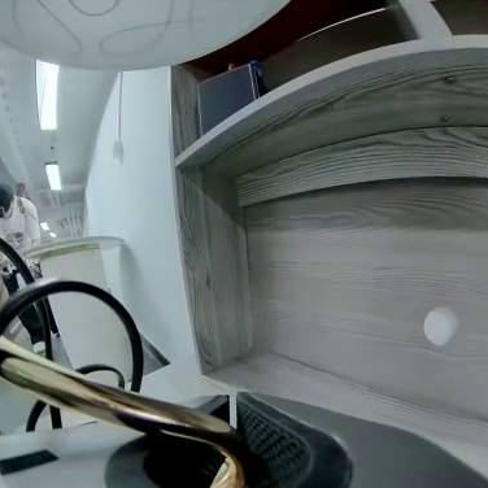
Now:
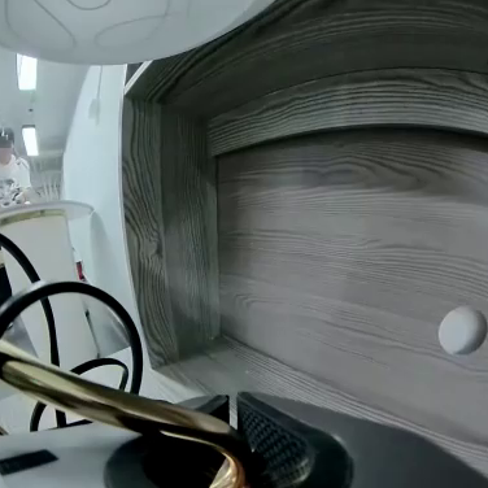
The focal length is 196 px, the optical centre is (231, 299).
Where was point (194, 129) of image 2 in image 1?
[226, 187]
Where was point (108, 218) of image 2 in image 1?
[139, 249]
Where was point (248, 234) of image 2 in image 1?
[272, 265]
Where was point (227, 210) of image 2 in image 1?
[255, 248]
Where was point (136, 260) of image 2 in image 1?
[193, 291]
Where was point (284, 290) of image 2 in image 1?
[303, 306]
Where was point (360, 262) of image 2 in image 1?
[357, 282]
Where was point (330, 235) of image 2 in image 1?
[333, 264]
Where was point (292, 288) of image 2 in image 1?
[309, 305]
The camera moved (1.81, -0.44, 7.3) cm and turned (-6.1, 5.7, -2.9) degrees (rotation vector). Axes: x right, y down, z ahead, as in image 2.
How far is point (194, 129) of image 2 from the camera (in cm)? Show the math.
Same point in image 1: (226, 187)
Lens distortion: too large to triangulate
Depth ≈ 18.7 cm
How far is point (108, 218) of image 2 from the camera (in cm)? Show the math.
Same point in image 1: (139, 249)
Lens distortion: too large to triangulate
Depth ≈ 75.1 cm
